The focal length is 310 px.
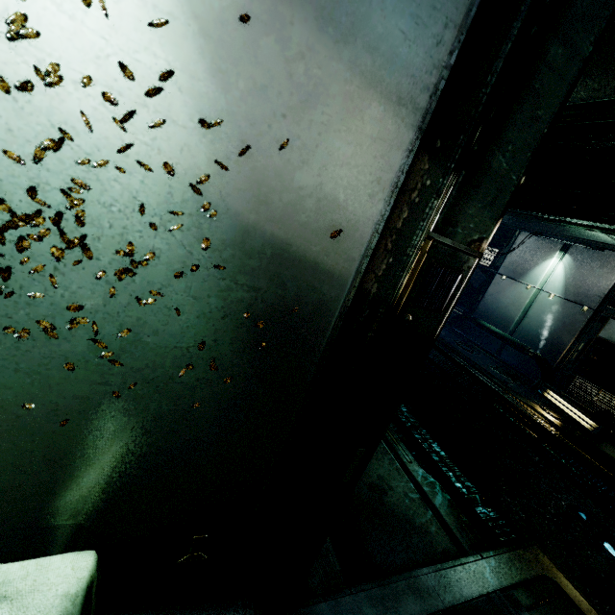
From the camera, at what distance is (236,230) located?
84cm

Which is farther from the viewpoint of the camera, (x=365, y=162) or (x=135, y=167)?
(x=365, y=162)

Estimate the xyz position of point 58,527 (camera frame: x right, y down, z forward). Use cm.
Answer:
(-86, 76, 106)

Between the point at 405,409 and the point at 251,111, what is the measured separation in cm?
542

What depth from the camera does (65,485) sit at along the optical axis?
1002 millimetres

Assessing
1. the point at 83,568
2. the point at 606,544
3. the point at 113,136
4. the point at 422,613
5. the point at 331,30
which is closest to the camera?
the point at 113,136

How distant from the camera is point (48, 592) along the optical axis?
688 mm

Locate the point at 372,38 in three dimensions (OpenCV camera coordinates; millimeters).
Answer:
(160, -661, 757)

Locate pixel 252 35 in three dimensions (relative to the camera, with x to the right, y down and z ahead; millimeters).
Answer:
(-122, -600, 677)

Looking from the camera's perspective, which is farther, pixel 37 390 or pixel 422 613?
pixel 422 613

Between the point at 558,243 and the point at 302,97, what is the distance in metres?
12.7

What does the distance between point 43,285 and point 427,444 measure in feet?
16.5

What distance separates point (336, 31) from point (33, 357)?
3.66 ft

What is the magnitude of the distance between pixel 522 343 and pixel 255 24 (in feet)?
39.7

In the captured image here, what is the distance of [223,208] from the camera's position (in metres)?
0.81

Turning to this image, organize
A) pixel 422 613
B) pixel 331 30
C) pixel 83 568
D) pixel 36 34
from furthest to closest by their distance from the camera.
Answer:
pixel 422 613, pixel 83 568, pixel 331 30, pixel 36 34

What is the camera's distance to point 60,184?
2.22ft

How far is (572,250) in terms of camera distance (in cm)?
981

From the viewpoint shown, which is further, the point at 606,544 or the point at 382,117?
the point at 606,544

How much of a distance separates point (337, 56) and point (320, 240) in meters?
0.45

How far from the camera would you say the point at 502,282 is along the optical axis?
11.6m

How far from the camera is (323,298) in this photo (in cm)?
103

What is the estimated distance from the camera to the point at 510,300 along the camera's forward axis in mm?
11219
